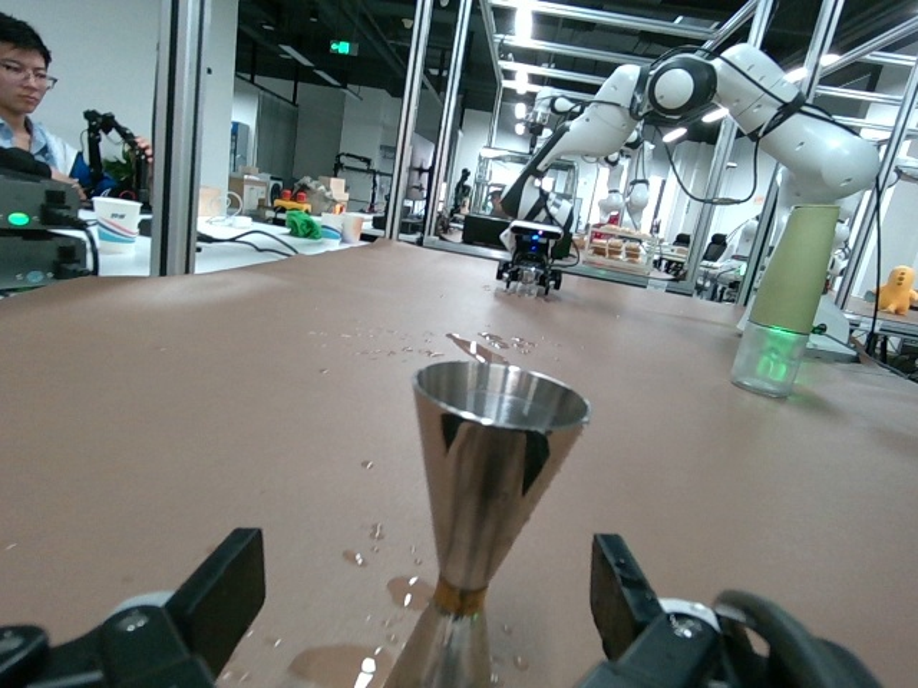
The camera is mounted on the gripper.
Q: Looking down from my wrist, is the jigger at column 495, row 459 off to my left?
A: no
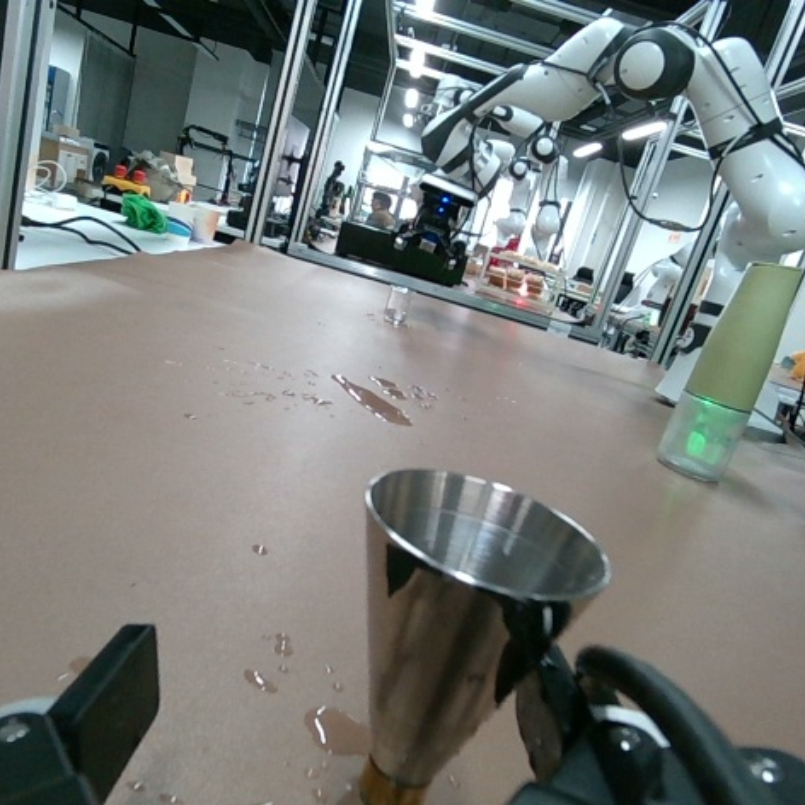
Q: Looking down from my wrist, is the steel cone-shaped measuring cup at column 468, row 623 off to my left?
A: no
